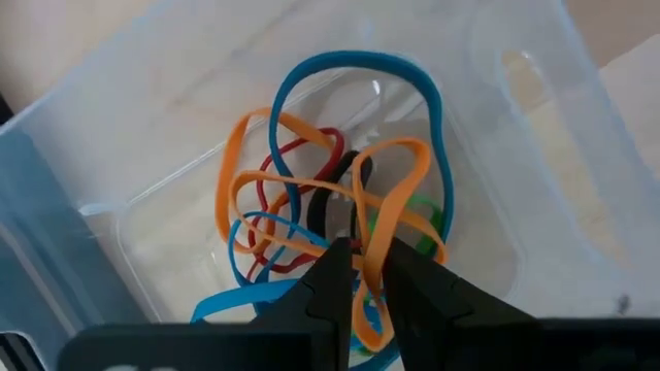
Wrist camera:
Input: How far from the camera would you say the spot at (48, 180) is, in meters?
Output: 0.180 meters
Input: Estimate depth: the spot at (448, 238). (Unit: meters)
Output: 0.146 meters
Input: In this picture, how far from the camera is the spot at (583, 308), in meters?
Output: 0.138 meters
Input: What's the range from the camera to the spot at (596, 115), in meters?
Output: 0.129 meters
